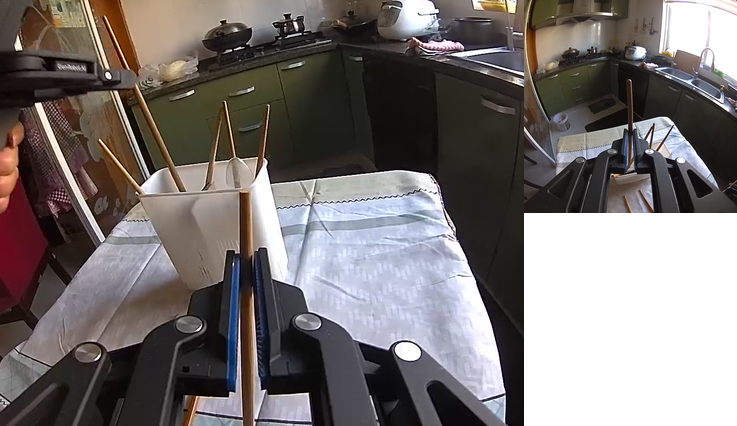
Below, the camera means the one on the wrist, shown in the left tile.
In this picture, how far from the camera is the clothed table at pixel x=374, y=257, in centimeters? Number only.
39
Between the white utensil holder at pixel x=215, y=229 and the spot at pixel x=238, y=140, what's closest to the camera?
white utensil holder at pixel x=215, y=229
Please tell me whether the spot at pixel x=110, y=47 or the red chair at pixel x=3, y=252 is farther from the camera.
spot at pixel x=110, y=47
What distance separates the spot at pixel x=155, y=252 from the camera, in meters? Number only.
0.51
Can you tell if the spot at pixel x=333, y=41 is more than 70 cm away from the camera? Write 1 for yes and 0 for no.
1
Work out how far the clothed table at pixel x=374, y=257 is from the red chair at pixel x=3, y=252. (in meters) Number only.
1.19
